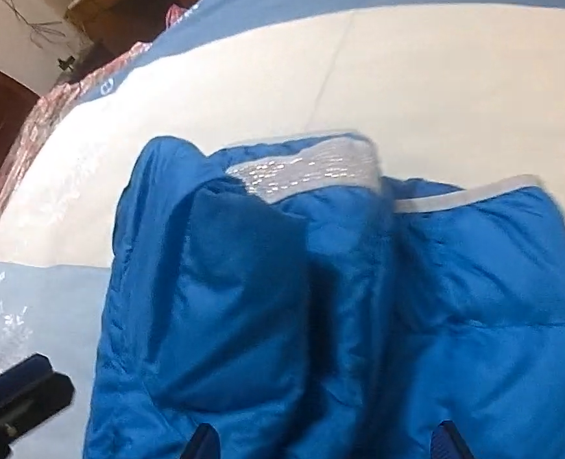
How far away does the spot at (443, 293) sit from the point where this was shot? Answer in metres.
0.173 metres.
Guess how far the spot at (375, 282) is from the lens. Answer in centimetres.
16.9 centimetres.
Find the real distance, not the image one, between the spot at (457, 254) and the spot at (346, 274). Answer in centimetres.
5.7 centimetres.
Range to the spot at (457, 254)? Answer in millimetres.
179 millimetres.
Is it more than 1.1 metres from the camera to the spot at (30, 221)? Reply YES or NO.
NO.
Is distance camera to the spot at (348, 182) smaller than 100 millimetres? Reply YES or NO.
NO.
